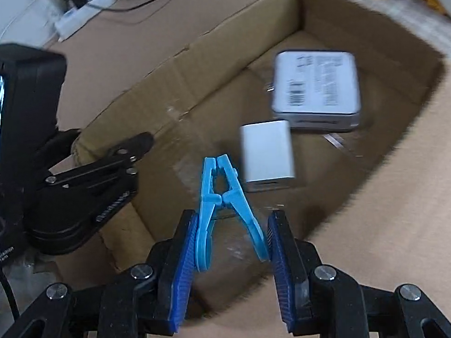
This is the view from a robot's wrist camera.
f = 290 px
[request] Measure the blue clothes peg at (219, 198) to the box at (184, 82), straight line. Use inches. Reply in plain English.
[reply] It comes to 6.0 inches.
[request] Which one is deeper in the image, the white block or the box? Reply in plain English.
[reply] The box, by depth.
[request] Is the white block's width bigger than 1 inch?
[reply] yep
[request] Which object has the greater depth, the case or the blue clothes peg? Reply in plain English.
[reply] The case, I'd say.
